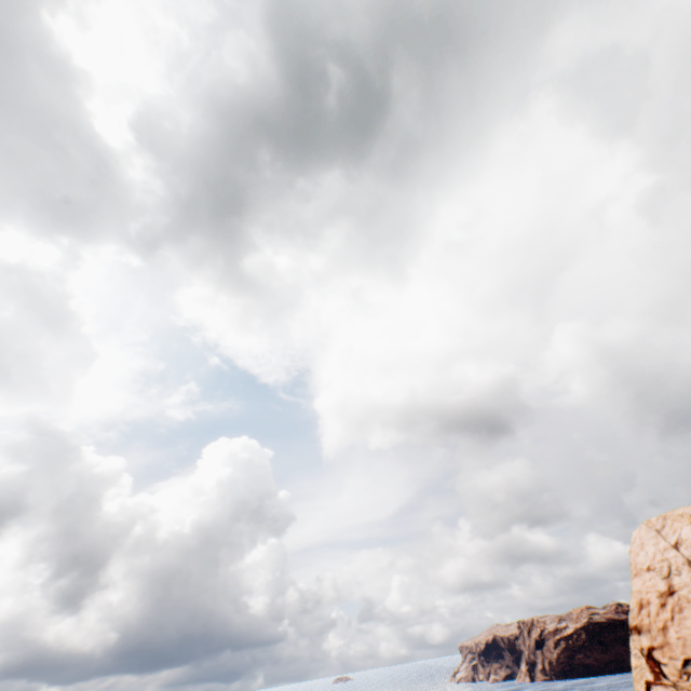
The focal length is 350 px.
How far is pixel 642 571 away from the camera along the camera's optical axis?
236ft

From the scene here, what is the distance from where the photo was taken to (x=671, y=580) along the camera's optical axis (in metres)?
67.1

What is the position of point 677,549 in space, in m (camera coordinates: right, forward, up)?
(65.64, 68.31, -40.24)

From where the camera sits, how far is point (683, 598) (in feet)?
210

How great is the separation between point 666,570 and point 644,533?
27.0 ft

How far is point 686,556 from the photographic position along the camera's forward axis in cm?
6656

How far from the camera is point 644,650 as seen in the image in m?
64.5

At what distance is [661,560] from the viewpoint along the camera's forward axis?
69.9m

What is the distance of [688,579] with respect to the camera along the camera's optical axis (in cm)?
6475

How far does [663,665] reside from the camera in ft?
203

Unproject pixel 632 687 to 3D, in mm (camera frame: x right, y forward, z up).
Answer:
(65960, 79500, -78630)

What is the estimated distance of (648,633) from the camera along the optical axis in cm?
6562

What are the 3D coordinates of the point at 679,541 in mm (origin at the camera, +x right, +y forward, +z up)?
(66434, 68688, -38959)

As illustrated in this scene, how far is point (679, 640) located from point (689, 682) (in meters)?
5.76
